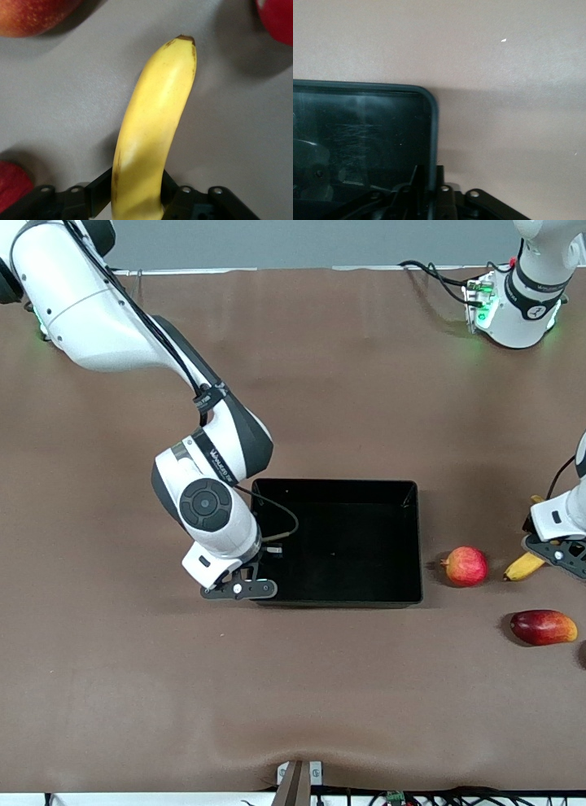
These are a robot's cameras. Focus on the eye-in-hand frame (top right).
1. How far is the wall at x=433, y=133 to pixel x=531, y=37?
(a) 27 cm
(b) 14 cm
b
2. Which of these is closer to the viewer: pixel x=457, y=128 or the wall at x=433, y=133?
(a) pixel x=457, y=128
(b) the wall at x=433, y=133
b
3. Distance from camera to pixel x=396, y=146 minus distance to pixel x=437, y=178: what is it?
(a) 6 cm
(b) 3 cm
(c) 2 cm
a
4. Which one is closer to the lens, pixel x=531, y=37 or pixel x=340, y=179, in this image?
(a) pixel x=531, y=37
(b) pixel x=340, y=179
a
